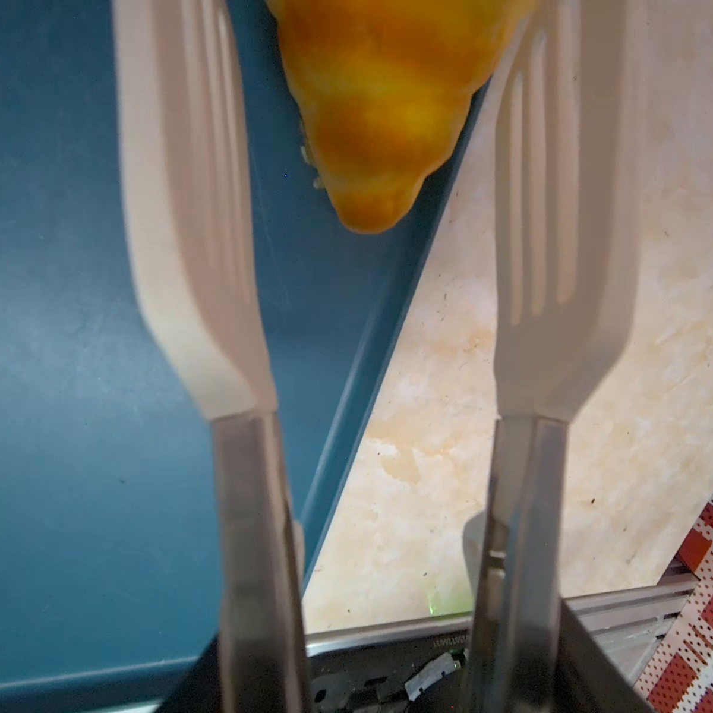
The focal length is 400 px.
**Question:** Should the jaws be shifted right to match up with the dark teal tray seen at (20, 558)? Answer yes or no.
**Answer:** No.

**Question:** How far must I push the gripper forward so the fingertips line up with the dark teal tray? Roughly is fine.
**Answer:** ~4 centimetres.

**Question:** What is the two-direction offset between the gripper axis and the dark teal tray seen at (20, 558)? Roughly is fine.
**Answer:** 13 centimetres to the left; 4 centimetres down.

